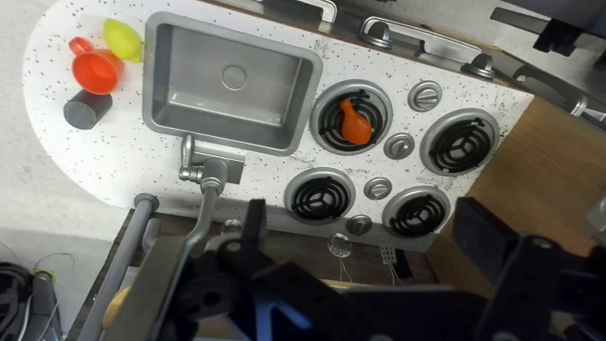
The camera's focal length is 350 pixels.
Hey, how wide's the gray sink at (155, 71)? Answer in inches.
Around 9.7 in

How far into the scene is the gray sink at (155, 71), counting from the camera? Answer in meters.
Around 0.505 m

